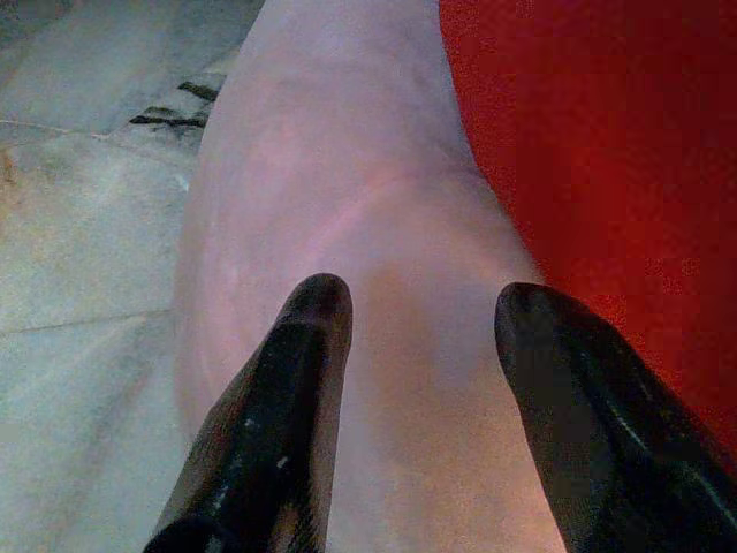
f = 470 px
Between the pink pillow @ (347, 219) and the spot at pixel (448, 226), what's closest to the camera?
The spot at pixel (448, 226)

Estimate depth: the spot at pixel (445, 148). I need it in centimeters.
15.0 cm

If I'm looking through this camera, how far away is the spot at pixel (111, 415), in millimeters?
434 mm

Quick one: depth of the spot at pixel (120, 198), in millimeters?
558 mm

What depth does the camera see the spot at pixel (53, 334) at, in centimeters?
48.0 cm

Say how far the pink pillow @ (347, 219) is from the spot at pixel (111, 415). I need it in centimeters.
38.8 cm

